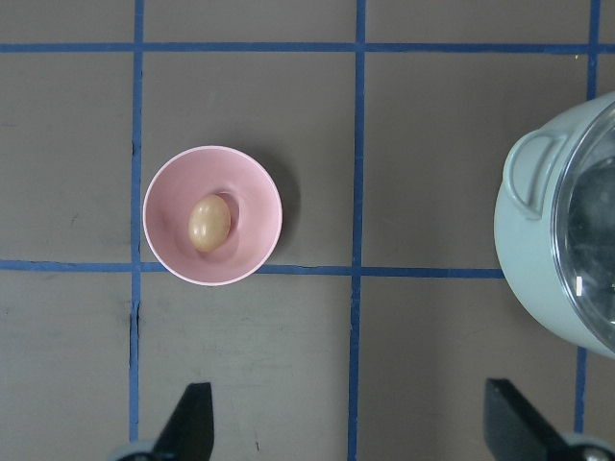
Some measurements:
The distance from the fingertips to the tan egg is 12.4 in.
